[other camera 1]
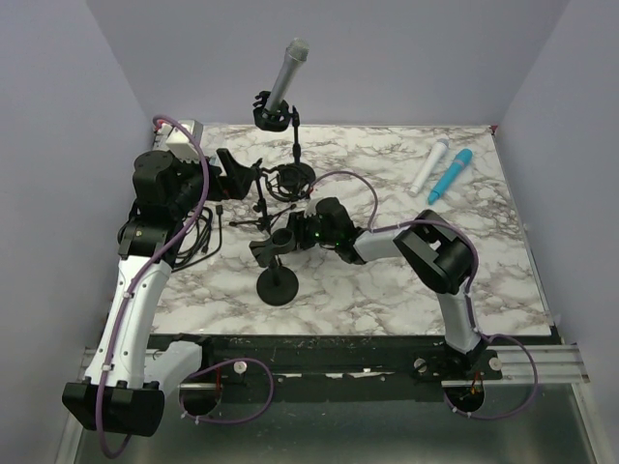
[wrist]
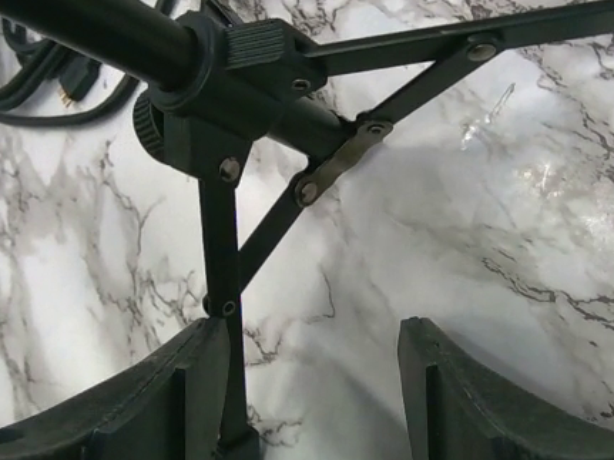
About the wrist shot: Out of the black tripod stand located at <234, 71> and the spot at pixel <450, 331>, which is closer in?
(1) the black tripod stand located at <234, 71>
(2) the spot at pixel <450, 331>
(1)
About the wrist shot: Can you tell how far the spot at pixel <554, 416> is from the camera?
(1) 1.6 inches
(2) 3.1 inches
(2)
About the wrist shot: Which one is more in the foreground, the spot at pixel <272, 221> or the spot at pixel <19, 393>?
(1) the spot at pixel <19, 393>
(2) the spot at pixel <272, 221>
(2)
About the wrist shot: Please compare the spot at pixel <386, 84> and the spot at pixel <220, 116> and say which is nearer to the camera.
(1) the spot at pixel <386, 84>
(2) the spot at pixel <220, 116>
(2)
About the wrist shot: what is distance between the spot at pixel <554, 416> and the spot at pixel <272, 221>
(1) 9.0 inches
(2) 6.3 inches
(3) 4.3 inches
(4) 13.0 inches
(3)
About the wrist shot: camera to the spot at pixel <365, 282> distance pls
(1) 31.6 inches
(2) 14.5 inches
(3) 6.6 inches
(3)
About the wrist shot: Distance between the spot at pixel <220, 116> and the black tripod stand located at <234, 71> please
0.4 inches
